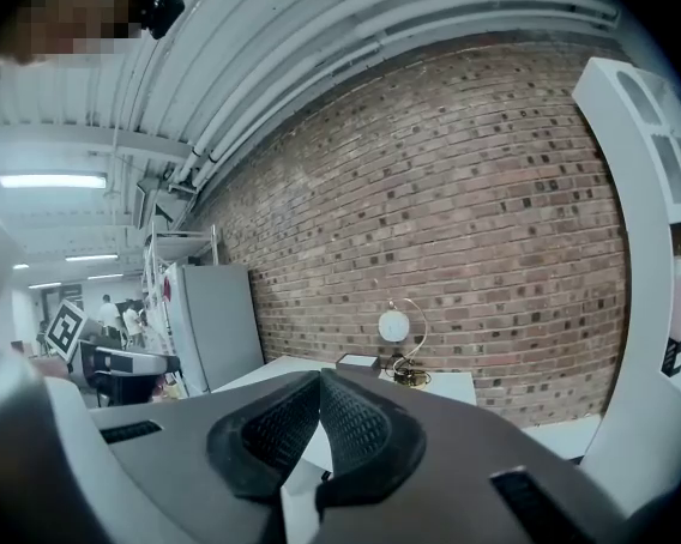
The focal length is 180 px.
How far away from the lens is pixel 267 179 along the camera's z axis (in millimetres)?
1247

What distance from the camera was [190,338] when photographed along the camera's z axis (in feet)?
2.792

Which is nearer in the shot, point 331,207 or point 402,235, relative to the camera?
point 402,235

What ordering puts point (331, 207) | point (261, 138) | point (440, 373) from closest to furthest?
1. point (440, 373)
2. point (331, 207)
3. point (261, 138)

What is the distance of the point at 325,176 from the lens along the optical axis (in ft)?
3.290

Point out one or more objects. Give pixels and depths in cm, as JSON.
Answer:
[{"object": "wall", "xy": [421, 181], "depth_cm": 76.0}]

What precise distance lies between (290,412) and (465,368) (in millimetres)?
948

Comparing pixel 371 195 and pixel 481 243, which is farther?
pixel 371 195

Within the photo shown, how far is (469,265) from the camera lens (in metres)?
0.690

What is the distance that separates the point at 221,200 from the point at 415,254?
1946mm

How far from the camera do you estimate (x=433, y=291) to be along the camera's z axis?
769mm

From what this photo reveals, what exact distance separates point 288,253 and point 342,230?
0.424m

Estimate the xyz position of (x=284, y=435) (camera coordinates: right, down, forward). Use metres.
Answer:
(-0.023, 0.072, 0.060)

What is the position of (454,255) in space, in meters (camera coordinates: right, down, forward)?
(0.491, -0.071, 0.717)

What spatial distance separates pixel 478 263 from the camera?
2.195ft

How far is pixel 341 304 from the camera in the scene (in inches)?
39.48

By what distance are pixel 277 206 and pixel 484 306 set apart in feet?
4.394

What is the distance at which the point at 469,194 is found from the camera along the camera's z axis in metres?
0.667
